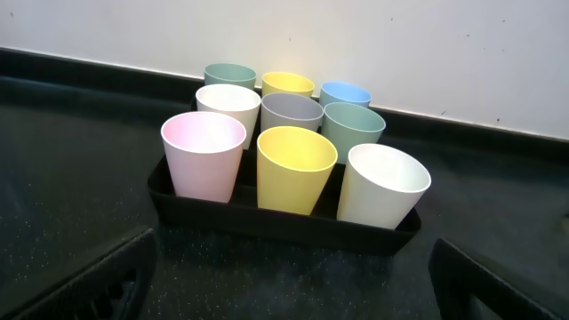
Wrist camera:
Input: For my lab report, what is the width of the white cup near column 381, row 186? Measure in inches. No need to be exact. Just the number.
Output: 3
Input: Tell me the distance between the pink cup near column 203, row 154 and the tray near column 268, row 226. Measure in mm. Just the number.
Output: 94
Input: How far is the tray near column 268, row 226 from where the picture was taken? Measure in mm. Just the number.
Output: 281
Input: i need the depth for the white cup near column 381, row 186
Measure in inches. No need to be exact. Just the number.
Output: 10
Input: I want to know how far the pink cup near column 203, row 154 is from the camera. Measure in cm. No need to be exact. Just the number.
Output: 25
